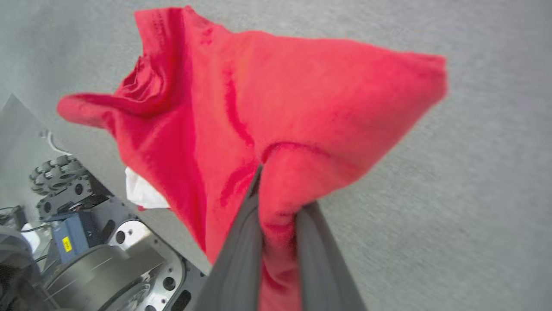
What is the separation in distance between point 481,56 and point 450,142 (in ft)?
0.241

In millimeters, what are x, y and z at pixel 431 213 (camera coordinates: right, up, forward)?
(119, -46, 157)

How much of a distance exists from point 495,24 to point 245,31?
205 millimetres

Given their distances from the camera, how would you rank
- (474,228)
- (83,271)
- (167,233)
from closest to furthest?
(474,228) < (167,233) < (83,271)

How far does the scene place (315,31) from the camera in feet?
0.576

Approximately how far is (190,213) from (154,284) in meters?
0.320

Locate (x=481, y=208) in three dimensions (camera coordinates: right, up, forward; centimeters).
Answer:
(15.5, -4.2, 15.2)

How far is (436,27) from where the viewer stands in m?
0.164

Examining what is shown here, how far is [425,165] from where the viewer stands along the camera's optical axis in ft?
0.521

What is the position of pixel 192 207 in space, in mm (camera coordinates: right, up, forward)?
(-63, -42, 163)

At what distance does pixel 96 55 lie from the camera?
21.3 centimetres

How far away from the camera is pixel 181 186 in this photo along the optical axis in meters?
0.163

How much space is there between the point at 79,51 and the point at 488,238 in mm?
413

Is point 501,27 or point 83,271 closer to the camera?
point 501,27

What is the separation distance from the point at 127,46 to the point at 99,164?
0.405ft

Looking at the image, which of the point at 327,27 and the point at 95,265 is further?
the point at 95,265

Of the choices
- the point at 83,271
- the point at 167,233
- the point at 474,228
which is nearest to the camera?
the point at 474,228

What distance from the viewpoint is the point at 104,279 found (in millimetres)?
290

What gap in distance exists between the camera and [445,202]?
156mm

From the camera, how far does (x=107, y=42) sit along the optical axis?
0.691 feet

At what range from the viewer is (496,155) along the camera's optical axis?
0.500 feet

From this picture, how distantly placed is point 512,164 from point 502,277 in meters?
0.085

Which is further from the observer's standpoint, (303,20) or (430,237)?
(303,20)
